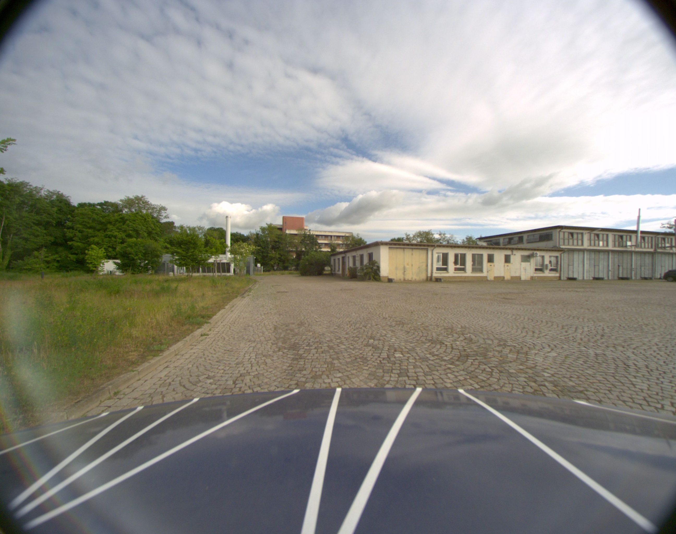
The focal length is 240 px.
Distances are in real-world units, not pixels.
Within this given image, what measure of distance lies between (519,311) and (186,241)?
20.6 metres

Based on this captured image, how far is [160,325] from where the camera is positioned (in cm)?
609

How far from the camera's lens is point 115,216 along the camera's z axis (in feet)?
153

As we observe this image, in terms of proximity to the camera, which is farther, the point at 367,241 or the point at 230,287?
the point at 367,241

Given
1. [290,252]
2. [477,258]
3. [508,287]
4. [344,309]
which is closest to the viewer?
[344,309]

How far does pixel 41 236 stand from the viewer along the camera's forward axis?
172 ft

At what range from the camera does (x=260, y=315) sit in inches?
339

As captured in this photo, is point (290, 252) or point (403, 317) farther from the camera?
point (290, 252)

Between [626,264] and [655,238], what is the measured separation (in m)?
8.47

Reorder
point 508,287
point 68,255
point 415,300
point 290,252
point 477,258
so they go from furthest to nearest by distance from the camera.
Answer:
point 290,252 > point 68,255 > point 477,258 > point 508,287 > point 415,300

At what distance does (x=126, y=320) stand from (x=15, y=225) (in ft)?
224

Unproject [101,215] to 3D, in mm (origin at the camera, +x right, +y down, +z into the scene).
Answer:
(-47648, -10835, 47588)

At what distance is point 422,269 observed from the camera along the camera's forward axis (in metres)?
26.5

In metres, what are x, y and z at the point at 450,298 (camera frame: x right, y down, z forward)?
(5.72, 1.49, 12.20)

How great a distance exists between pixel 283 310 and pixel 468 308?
716 cm

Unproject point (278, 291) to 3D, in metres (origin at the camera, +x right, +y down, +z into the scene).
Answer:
(-4.23, 1.52, 16.60)

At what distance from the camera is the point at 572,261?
108 ft

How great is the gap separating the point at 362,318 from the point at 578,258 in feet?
136

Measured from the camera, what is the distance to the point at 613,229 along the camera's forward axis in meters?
34.1

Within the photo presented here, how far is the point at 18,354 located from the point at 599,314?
14.5 metres

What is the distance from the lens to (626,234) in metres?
35.6

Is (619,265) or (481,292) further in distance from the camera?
(619,265)

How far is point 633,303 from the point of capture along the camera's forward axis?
11.1 m
